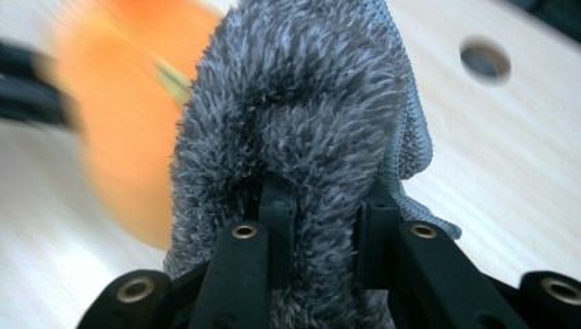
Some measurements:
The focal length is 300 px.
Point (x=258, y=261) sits six centimetres from the camera.
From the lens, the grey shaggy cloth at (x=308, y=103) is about eight centimetres away.
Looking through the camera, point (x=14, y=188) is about twenty centimetres away.
